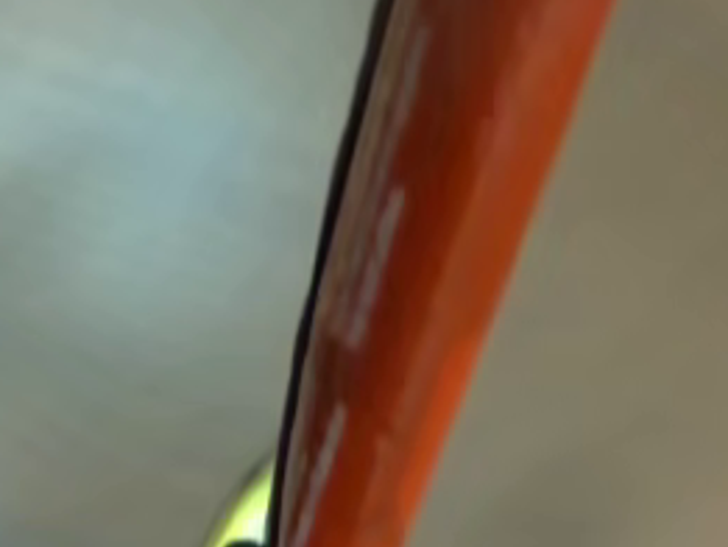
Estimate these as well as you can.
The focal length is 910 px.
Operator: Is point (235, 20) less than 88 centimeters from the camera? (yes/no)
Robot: yes
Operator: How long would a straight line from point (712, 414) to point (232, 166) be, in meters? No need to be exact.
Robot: That's roughly 0.27 meters.
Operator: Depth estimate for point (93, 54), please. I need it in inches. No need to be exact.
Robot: The camera is 13 inches from point (93, 54).
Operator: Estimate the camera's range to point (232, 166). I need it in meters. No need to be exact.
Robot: Approximately 0.35 meters.
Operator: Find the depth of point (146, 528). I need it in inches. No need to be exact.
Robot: Close to 13 inches.
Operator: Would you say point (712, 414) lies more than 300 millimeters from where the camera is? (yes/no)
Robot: yes
